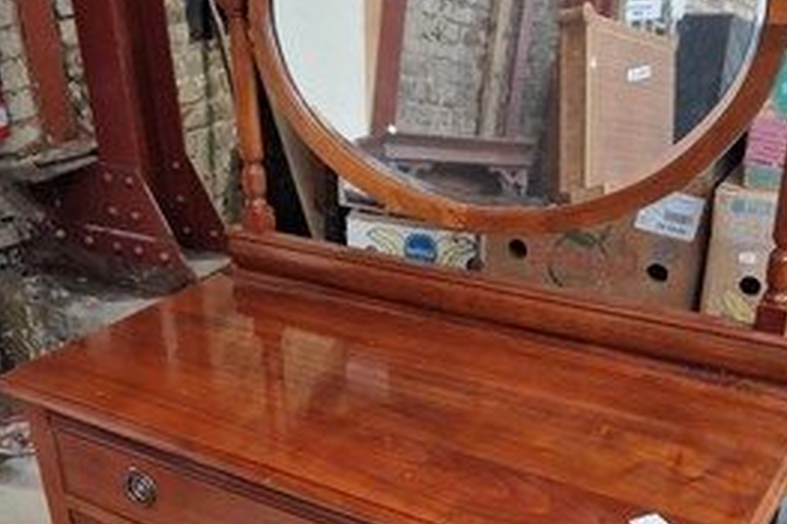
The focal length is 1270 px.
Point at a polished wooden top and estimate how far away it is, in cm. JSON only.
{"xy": [456, 432], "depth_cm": 155.3}
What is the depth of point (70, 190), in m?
3.275
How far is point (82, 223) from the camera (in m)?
3.309
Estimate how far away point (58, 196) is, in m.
3.301
